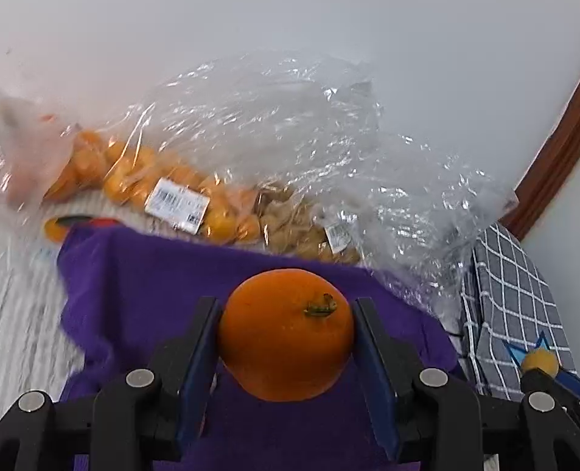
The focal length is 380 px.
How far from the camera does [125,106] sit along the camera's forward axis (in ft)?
1.255

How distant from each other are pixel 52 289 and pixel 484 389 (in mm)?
425

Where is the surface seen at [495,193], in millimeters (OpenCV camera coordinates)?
(221, -42, 357)

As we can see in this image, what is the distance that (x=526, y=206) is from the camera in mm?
650

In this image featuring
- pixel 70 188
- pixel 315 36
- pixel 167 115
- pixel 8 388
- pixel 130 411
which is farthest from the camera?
pixel 315 36

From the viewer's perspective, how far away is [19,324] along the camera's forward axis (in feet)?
0.701

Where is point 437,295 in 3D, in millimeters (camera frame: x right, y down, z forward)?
(164, 68, 391)

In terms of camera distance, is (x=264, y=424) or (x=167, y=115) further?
(x=167, y=115)

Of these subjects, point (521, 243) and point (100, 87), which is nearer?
point (100, 87)

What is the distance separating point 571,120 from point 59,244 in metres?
0.822

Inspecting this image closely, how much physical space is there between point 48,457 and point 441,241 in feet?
1.386

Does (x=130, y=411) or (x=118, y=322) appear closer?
(x=130, y=411)

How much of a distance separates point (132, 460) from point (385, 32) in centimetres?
48.2

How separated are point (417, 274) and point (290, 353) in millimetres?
336

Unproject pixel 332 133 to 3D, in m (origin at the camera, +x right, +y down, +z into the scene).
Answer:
(0.048, -0.115, 0.410)

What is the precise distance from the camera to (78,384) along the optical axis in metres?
0.177

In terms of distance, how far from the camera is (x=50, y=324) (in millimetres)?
229

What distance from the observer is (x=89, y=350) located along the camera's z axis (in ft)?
0.625

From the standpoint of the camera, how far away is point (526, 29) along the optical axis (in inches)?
17.11

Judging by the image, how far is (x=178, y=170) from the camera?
366 mm

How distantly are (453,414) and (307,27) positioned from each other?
1.383 ft

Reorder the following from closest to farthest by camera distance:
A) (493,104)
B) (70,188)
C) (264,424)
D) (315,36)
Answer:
(264,424), (70,188), (315,36), (493,104)

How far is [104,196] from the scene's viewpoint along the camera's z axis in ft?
1.154
